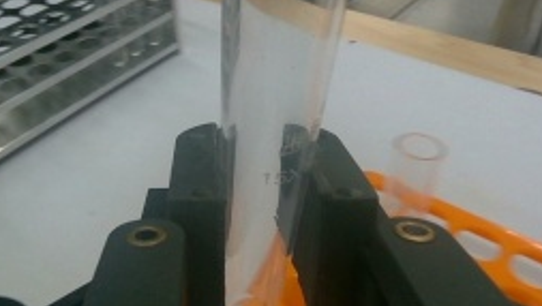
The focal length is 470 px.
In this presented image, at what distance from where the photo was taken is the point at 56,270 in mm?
245

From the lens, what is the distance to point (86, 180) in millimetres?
298

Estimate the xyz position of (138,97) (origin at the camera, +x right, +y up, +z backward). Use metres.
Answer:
(-0.108, 0.045, -0.370)

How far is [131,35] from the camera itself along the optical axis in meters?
0.365

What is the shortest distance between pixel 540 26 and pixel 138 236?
1.627m

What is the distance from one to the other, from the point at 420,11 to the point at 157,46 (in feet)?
6.355

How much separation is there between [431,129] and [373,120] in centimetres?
4.0

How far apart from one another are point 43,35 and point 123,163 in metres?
0.101

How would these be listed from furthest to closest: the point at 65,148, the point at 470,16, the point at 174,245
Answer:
the point at 470,16, the point at 65,148, the point at 174,245

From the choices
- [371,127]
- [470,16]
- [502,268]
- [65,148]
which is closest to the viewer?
[502,268]

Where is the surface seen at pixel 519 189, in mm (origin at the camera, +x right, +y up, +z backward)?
(151, -23, -303)

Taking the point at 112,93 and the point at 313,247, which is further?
the point at 112,93

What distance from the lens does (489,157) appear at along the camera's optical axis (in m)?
0.326

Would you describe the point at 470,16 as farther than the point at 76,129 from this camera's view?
Yes

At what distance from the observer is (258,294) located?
91 millimetres

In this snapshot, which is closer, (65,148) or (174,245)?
(174,245)

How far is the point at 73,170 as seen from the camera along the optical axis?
0.306 m

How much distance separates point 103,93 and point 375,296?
330mm

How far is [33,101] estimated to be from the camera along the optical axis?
314 millimetres

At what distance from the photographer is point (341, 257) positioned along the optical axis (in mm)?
80

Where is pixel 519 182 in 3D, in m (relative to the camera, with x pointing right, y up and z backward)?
(0.154, -0.019, -0.307)

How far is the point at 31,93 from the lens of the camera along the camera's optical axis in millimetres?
304

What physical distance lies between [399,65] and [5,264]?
1.105 feet
